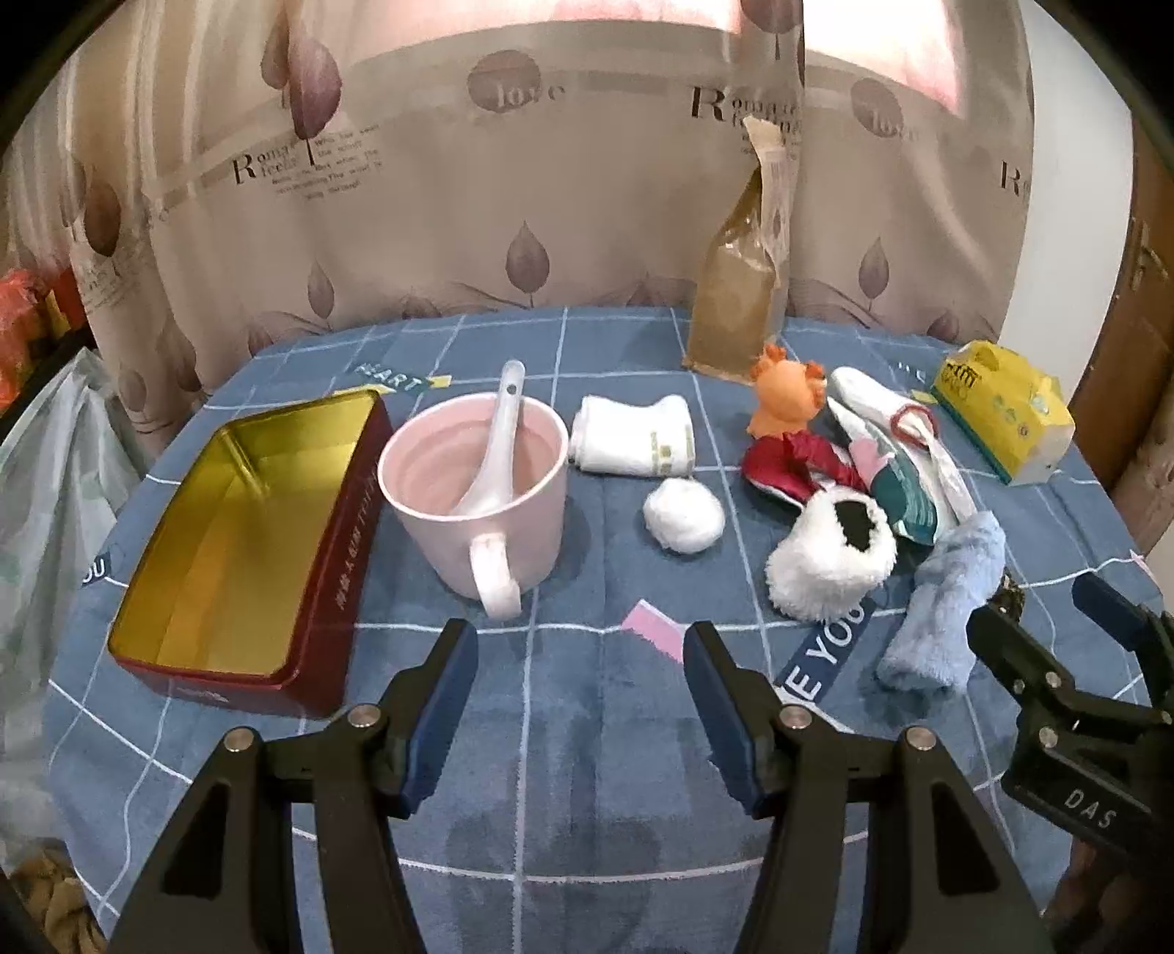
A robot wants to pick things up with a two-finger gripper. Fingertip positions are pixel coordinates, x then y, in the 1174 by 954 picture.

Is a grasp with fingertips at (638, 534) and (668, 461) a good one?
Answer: No

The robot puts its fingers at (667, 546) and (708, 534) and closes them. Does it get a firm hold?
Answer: No

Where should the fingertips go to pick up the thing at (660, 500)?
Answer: [[625, 517], [737, 540]]

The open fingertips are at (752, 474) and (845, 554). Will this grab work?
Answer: No

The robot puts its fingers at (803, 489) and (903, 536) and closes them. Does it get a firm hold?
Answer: No

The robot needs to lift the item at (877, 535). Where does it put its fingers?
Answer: [[771, 524], [889, 605]]

